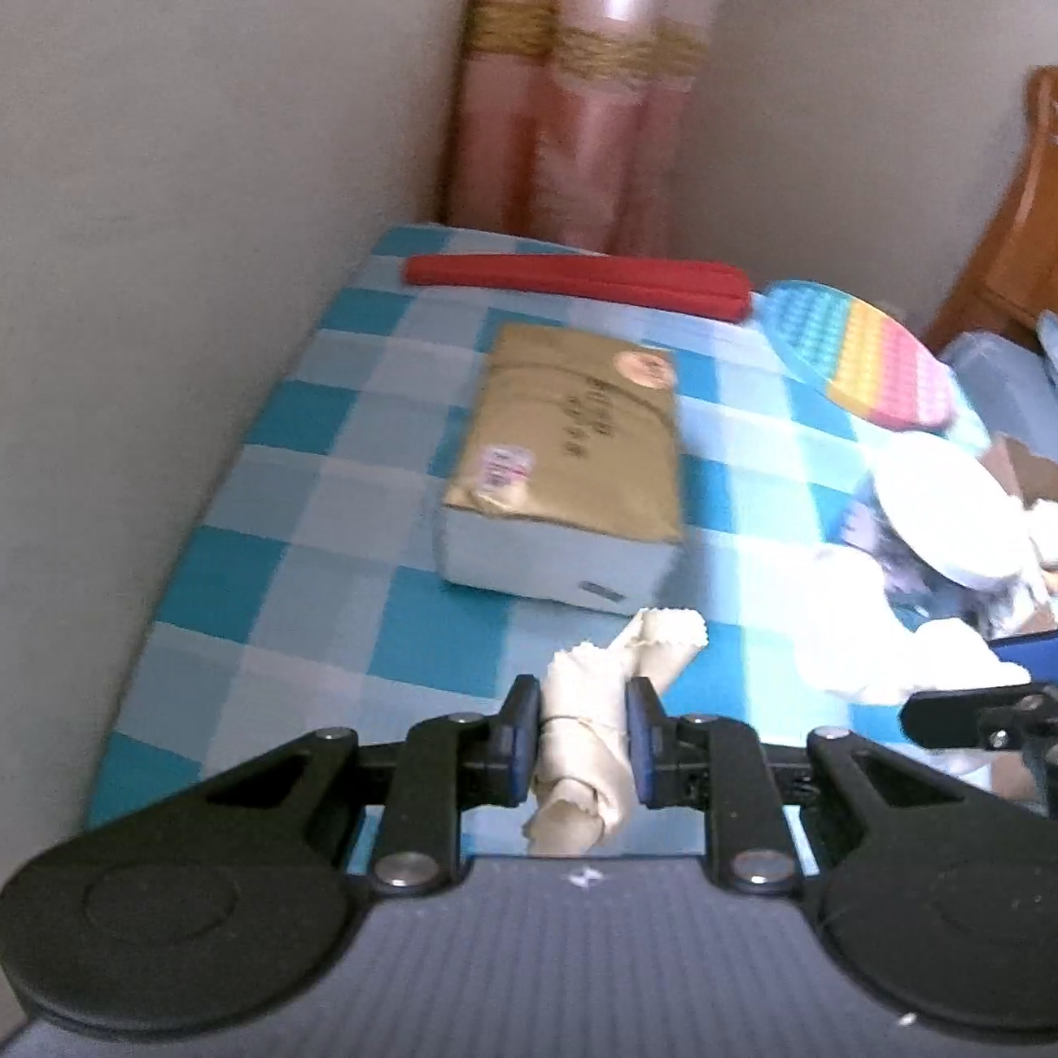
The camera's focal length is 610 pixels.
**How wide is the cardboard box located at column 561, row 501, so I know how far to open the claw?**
I'd put it at 0.090 m.

